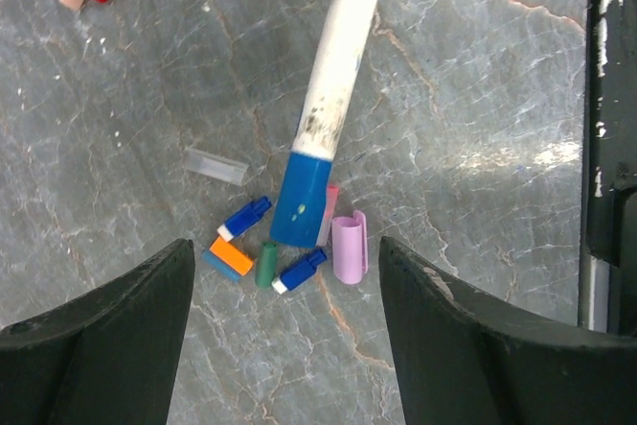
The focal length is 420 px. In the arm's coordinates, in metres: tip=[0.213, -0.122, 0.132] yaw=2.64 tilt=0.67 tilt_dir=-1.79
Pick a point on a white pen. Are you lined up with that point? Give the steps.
White pen: pixel (336, 70)
Spot straight below the gripper: (327, 178)
Gap right in the picture ≈ 0.016 m
Gap up in the picture ≈ 0.061 m
Picture right, in the arm's axes = (cos(yaw), sin(yaw)) = (cos(2.64), sin(2.64)) = (-0.877, 0.481)
Picture up, in the arm's axes = (-sin(yaw), cos(yaw)) = (-0.481, -0.877)
Move = gap right * picture right + gap up * picture up = 0.016 * (-0.877, 0.481) + 0.061 * (-0.481, -0.877) = (-0.043, -0.046) m
Goal = tip + move = (0.213, -0.122) + (-0.043, -0.046) = (0.170, -0.168) m
Distance to move = sqrt((-0.043)^2 + (-0.046)^2) = 0.063 m
Lined up (within 0.02 m)? 0.063 >= 0.02, so no
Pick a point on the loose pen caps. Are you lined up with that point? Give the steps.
Loose pen caps: pixel (261, 262)
Spot straight below the gripper: (327, 178)
Gap right in the picture ≈ -0.042 m
Gap up in the picture ≈ -0.056 m
Picture right, in the arm's axes = (cos(yaw), sin(yaw)) = (cos(2.64), sin(2.64)) = (-0.877, 0.481)
Picture up, in the arm's axes = (-sin(yaw), cos(yaw)) = (-0.481, -0.877)
Move = gap right * picture right + gap up * picture up = -0.042 * (-0.877, 0.481) + (-0.056) * (-0.481, -0.877) = (0.064, 0.029) m
Goal = tip + move = (0.213, -0.122) + (0.064, 0.029) = (0.277, -0.093) m
Distance to move = sqrt(0.064^2 + 0.029^2) = 0.070 m
Lined up (within 0.02 m)? 0.070 >= 0.02, so no
